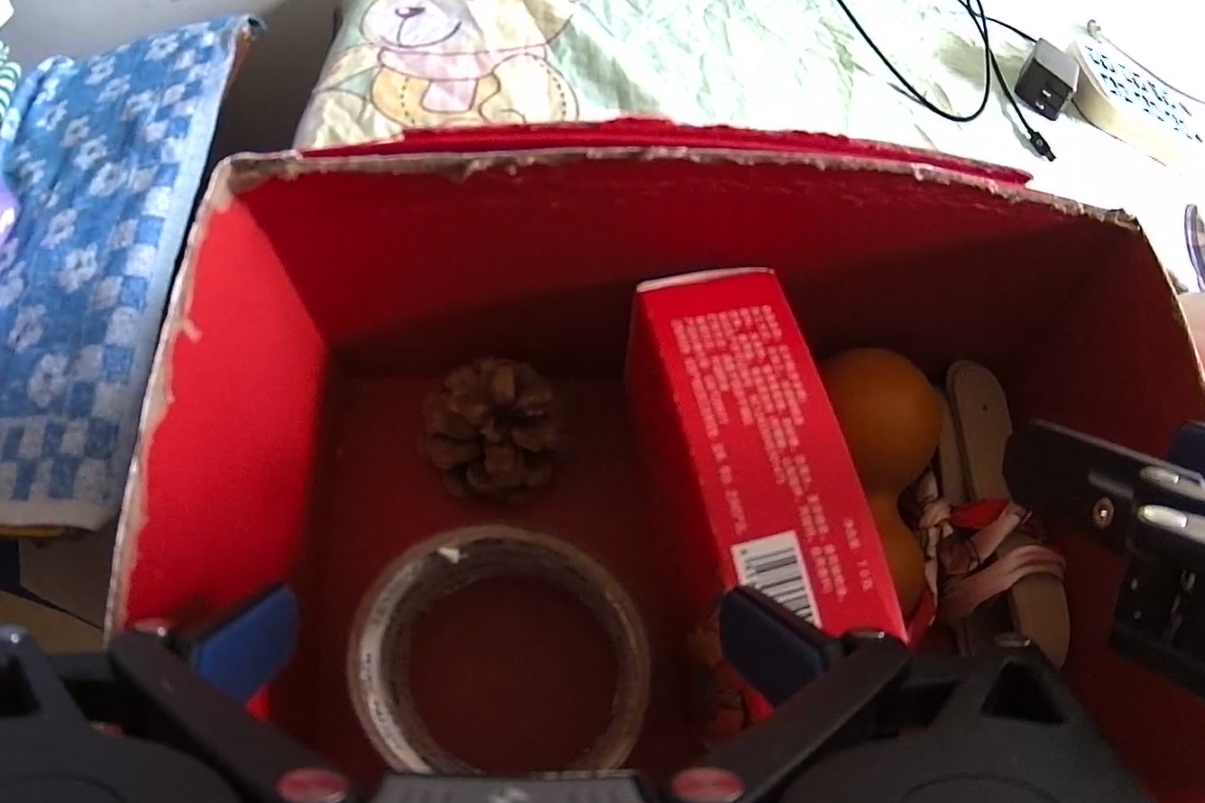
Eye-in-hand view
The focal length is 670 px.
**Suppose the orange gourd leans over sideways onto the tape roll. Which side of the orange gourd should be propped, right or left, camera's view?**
left

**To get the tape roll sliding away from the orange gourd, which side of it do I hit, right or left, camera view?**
right

